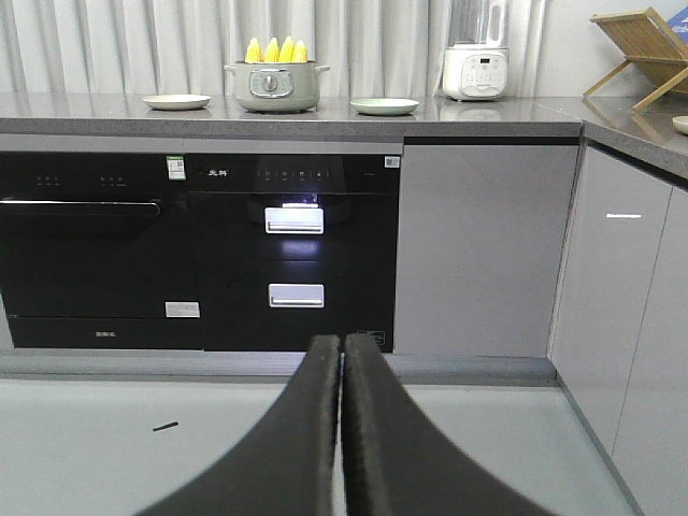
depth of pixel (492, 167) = 143.2 cm.
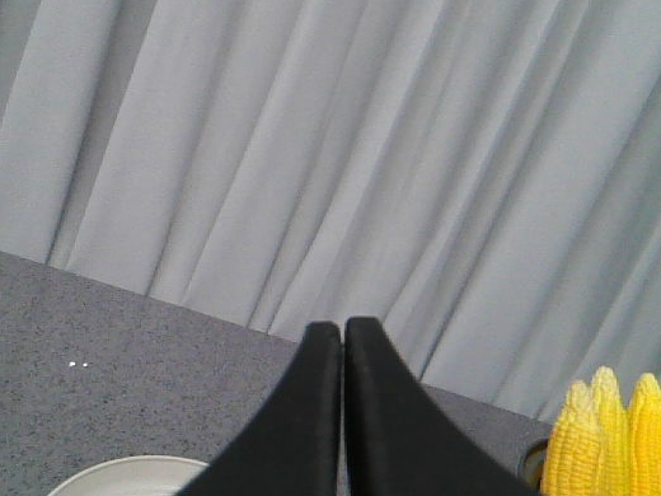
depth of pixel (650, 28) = 71.8 cm.
